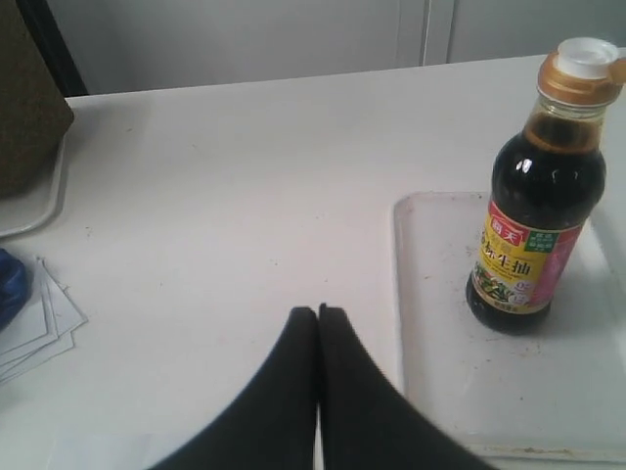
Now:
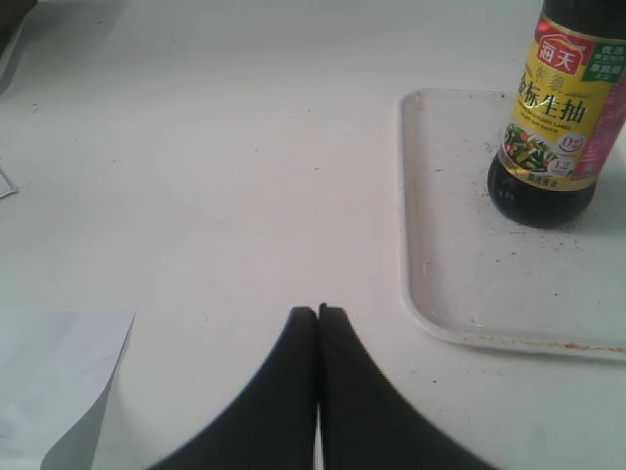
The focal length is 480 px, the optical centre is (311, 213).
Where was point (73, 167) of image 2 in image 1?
[129, 293]
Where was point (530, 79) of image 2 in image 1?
[487, 239]
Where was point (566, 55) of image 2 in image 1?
[510, 233]
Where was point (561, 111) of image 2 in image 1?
[512, 266]
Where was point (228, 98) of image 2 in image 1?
[247, 208]
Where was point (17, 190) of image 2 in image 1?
[87, 319]
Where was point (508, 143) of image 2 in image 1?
[477, 274]
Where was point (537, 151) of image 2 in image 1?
[499, 288]
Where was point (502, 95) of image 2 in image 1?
[479, 196]
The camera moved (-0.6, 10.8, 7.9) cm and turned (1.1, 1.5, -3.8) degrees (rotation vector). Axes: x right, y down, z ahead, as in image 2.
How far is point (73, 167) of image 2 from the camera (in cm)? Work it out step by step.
Same point in image 1: (129, 293)
Lens distortion: small
With the camera's turn undone = (129, 293) rotated by (-1.1, -1.5, 3.8) degrees = (109, 291)
Shift in y = 291 - 167 = 124 px
Pixels from centre = 291 - 213 = 78 px
Depth = (focal length * move down - pixels from centre * move ahead) / shift = (480 * 10.8 - 78 * 7.9) / 124 = (5184 - 616.2) / 124 = 4567.8 / 124 = 36.8 cm
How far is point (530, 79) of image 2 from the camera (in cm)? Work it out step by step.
Same point in image 1: (487, 239)
Lens distortion: small
With the camera's turn undone = (487, 239) rotated by (-1.1, -1.5, 3.8) degrees = (471, 259)
Shift in y = 259 - 79 = 180 px
Pixels from centre = 259 - 213 = 46 px
Depth = (focal length * move down - pixels from centre * move ahead) / shift = (480 * 10.8 - 46 * 7.9) / 180 = (5184 - 363.4) / 180 = 4820.6 / 180 = 26.8 cm
